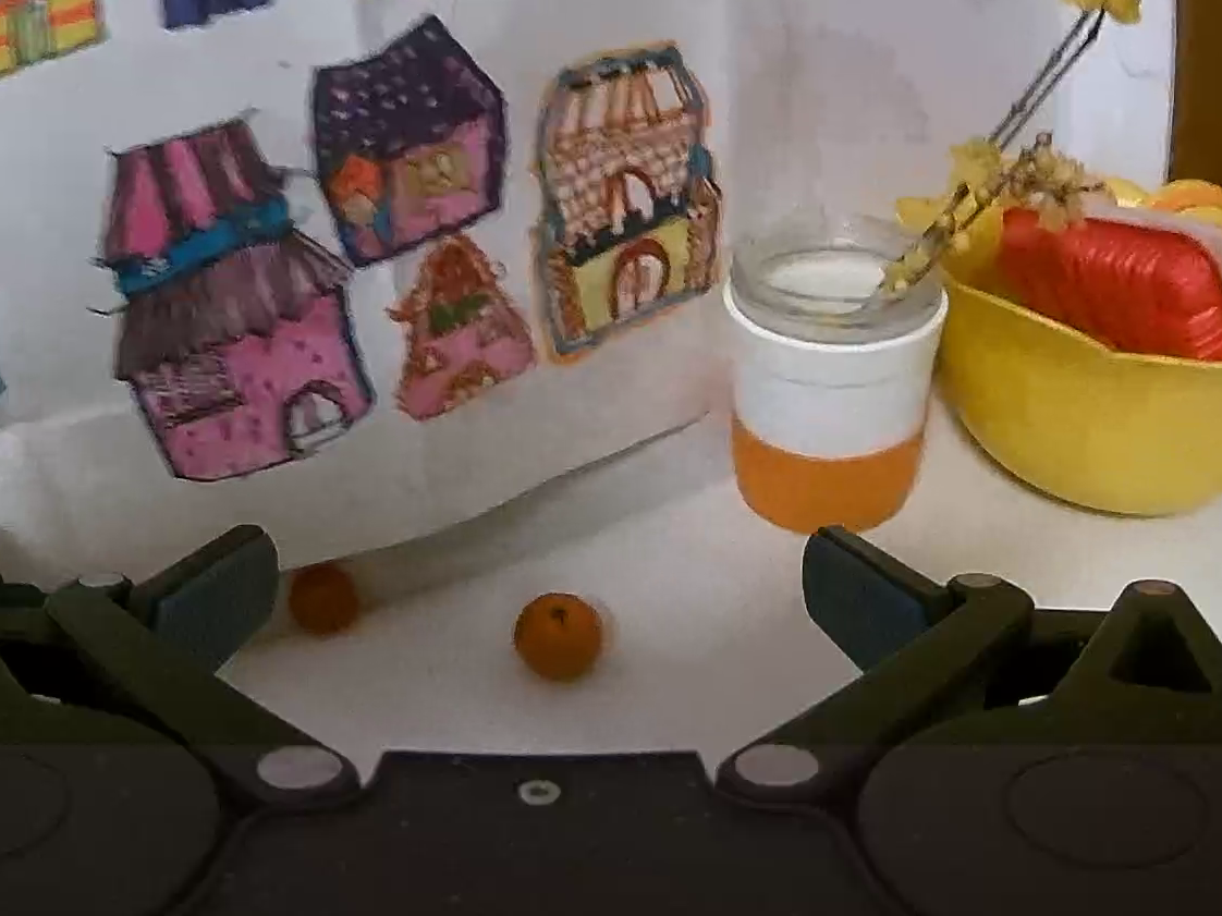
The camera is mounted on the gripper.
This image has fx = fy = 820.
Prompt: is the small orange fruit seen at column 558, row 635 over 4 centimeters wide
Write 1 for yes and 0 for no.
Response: 0

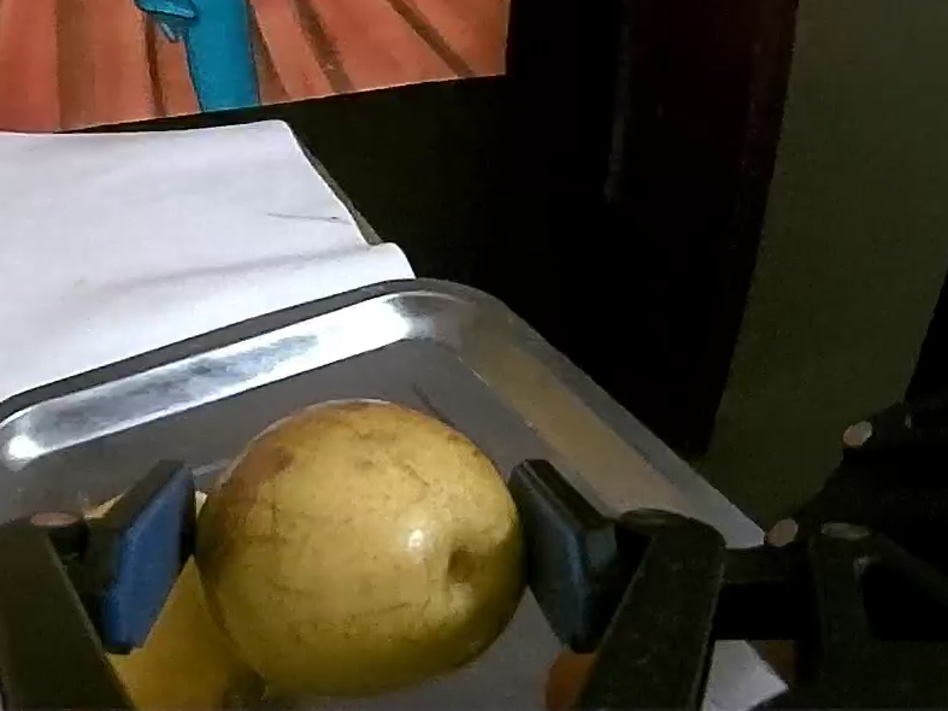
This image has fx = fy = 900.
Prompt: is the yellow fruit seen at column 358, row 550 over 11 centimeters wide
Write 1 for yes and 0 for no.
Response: 0

